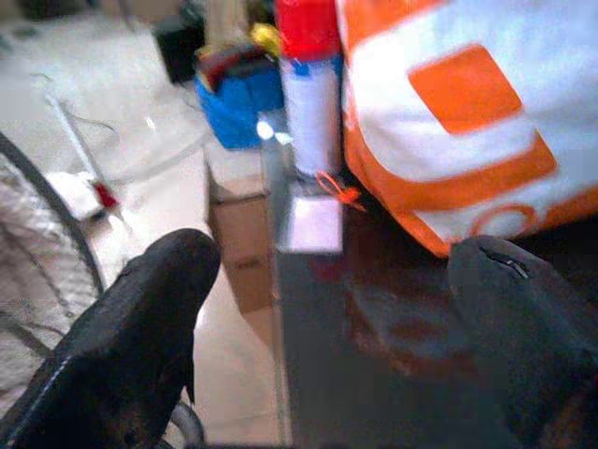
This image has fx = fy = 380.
- What's nearer the camera in this picture, the spot at x=171, y=285 or the spot at x=343, y=249?
- the spot at x=171, y=285
- Find the depth of the spot at x=330, y=99. Measure in cm.
- approximately 37.7 cm
- Would you say the spot at x=335, y=94 sits under 50 cm away from the camera? Write 1 for yes and 0 for no.
- 1
- how far the spot at x=479, y=269 from the spot at x=335, y=94
Measure in cm.
- approximately 32.4 cm
- Can you see whether the spot at x=479, y=269 or the spot at x=243, y=367 is farther from the camera?
- the spot at x=243, y=367
